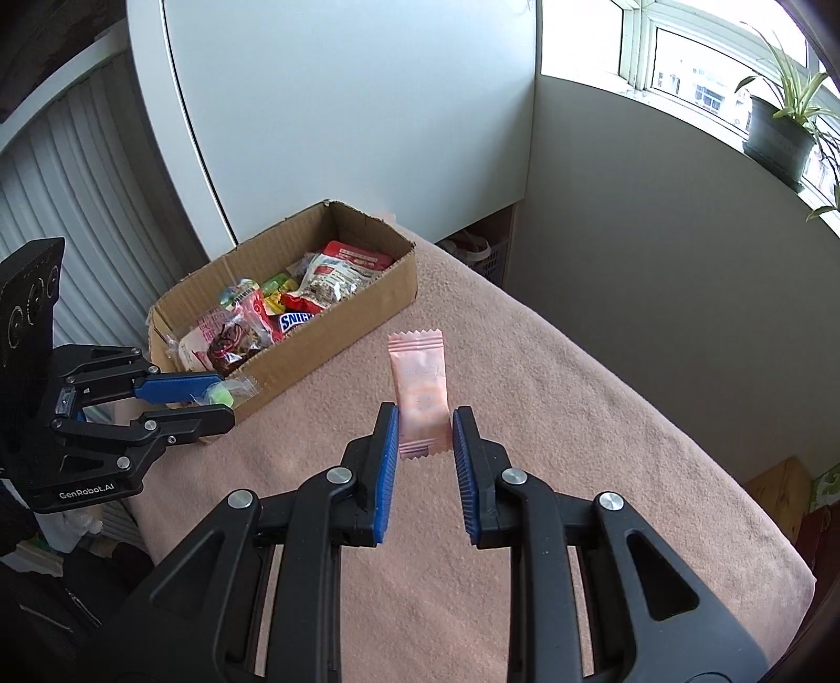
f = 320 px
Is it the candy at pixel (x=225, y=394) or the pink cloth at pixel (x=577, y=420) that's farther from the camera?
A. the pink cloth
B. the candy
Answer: A.
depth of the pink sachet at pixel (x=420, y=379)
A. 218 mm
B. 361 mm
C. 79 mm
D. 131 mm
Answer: D.
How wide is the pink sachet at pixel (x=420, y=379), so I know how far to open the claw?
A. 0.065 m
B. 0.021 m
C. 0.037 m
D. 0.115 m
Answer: B.
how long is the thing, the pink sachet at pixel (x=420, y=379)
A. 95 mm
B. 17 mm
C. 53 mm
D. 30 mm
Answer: C.
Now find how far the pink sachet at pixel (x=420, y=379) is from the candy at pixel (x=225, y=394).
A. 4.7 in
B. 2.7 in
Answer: A.
